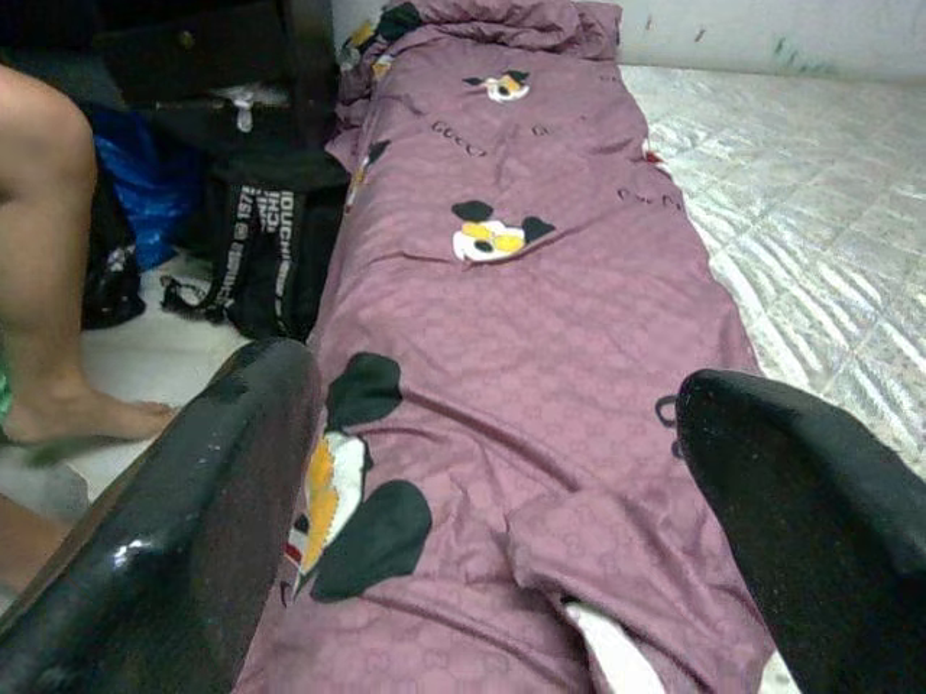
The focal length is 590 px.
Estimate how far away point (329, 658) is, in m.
0.36
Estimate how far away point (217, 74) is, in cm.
95.9
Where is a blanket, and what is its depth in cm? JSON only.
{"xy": [536, 376], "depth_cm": 54.8}
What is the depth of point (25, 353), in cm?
78.7
